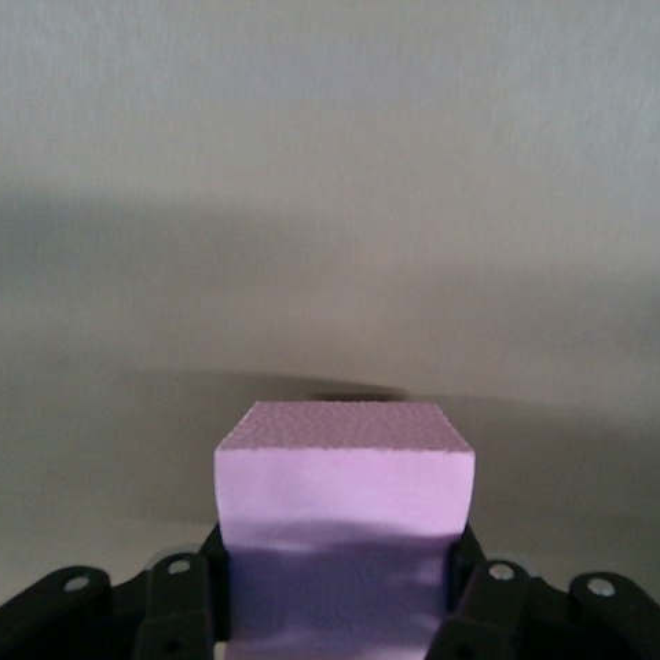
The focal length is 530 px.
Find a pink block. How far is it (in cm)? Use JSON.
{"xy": [344, 498], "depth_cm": 11.9}
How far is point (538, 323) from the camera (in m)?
0.192
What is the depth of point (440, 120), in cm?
17.0
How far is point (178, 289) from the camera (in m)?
0.187
